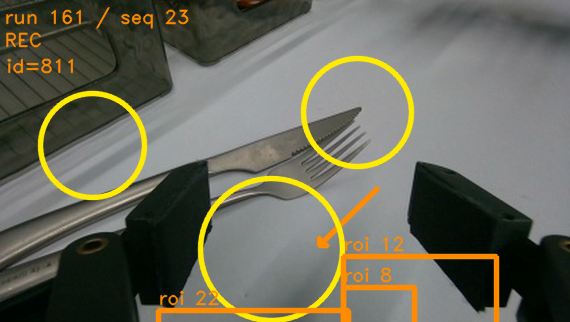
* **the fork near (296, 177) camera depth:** 178 mm
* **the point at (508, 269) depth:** 69 mm
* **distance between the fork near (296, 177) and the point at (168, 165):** 77 mm
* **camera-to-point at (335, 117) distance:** 213 mm
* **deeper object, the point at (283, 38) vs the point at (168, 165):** the point at (283, 38)
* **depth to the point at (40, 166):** 167 mm
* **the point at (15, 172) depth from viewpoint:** 160 mm
